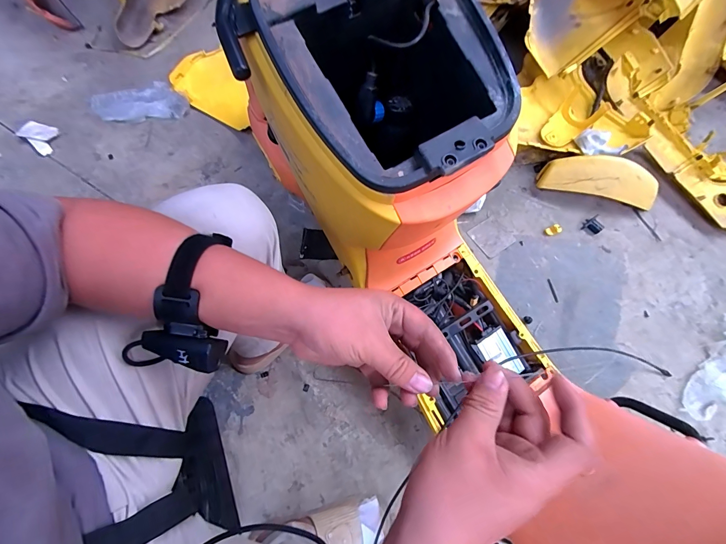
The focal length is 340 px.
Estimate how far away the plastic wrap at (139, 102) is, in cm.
103.1
